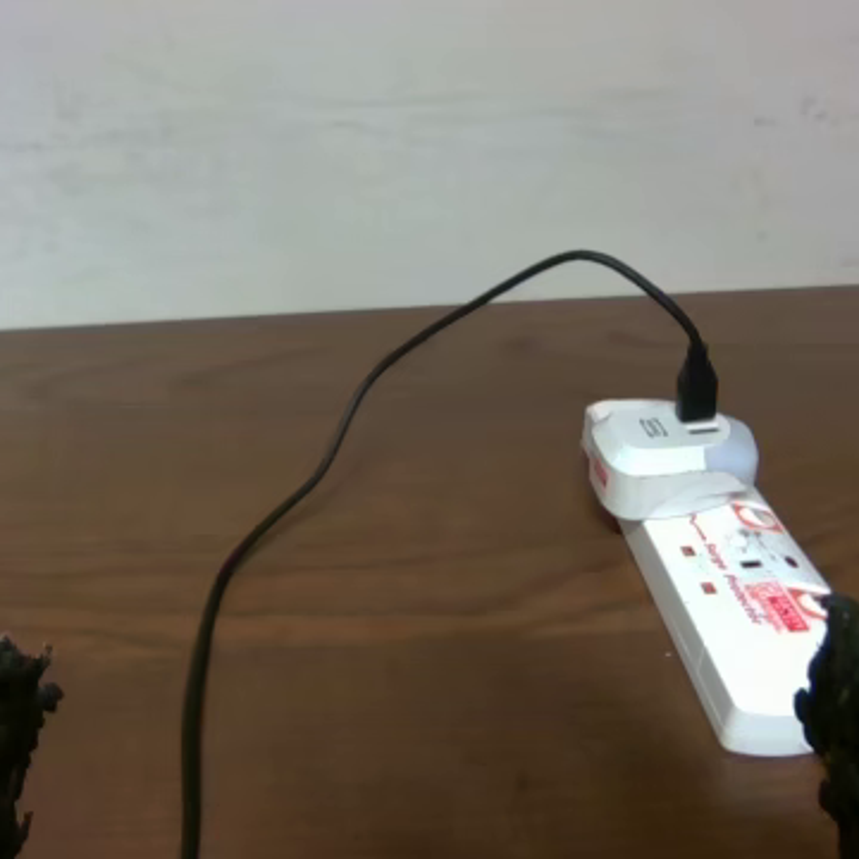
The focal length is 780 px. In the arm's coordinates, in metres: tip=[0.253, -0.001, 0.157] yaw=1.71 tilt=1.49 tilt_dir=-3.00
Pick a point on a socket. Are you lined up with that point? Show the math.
Socket: pixel (721, 573)
Spot straight below the gripper: below the picture
Offset right in the picture ≈ 0.121 m
Offset up in the picture ≈ 0.180 m
Picture right, in the arm's axes = (cos(yaw), sin(yaw)) = (cos(1.71), sin(1.71)) = (-0.139, 0.990)
Picture up, in the arm's axes = (-sin(yaw), cos(yaw)) = (-0.990, -0.139)
Move = offset right * picture right + offset up * picture up = 0.121 * (-0.139, 0.990) + 0.180 * (-0.990, -0.139) = (-0.195, 0.095) m
Goal = tip + move = (0.253, -0.001) + (-0.195, 0.095) = (0.058, 0.094) m
Length of the move = sqrt((-0.195)^2 + 0.095^2) = 0.217 m
Lined up (within 0.02 m)? 0.217 >= 0.02, so no
